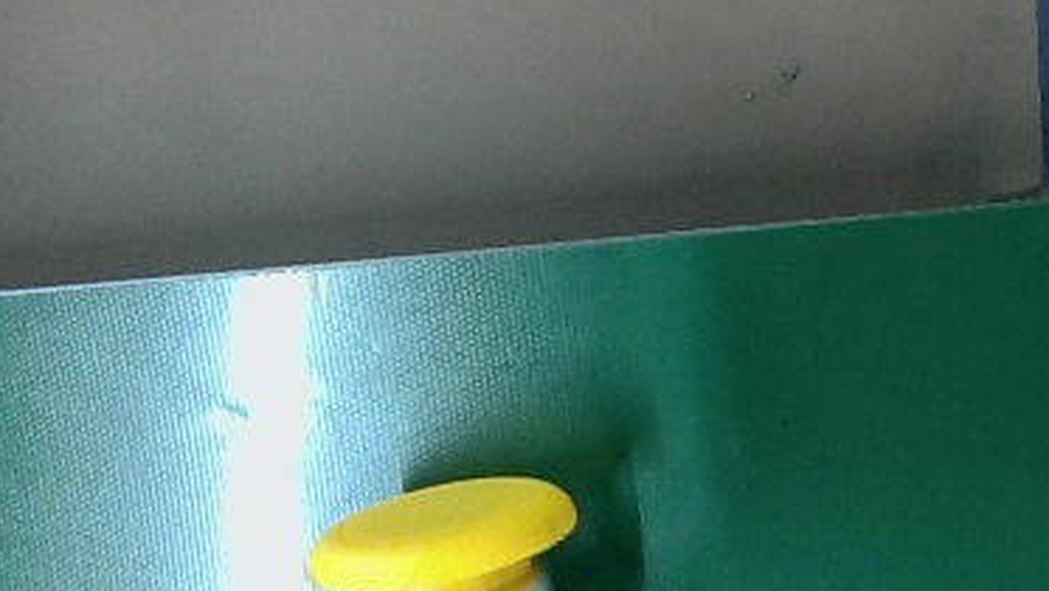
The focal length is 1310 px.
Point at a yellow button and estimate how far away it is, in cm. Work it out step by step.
Location: (454, 544)
Edges: (316, 582), (575, 517)
Size in the image = √((575 - 316)² + (582 - 517)²) = 267 px
True size ≈ 4.0 cm
Depth = focal length · true size / size in the image = 1310 · 4.0 / 267 = 19.6 cm
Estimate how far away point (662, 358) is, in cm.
20.7
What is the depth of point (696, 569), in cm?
20.9
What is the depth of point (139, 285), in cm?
21.4
